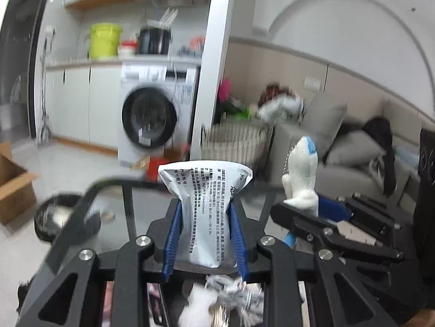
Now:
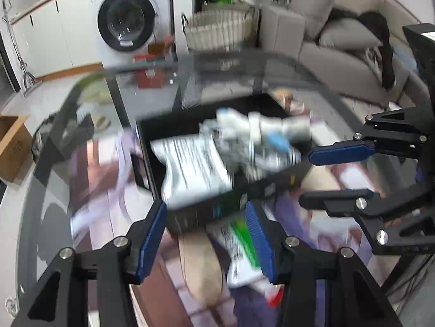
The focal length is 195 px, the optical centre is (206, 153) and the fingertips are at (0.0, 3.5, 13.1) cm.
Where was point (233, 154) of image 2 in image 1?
[232, 301]
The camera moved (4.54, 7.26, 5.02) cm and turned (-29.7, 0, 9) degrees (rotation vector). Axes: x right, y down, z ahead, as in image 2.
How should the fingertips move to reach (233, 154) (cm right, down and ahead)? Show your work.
Match in image 1: (232, 301)
Lens distortion: too large to triangulate
Depth by eye ≈ 21.9 cm
Right of the camera = (x - centre x) × depth / focal length = (233 - 206) × 21.9 / 195 = 3.0 cm
Down from the camera = (y - centre y) × depth / focal length = (154 - 153) × 21.9 / 195 = 0.1 cm
Offset = (right, down, depth) - fingertips = (3.0, 0.1, 21.9) - (0.0, 3.5, 13.1) = (3.0, -3.4, 8.8) cm
Between the fingers? no
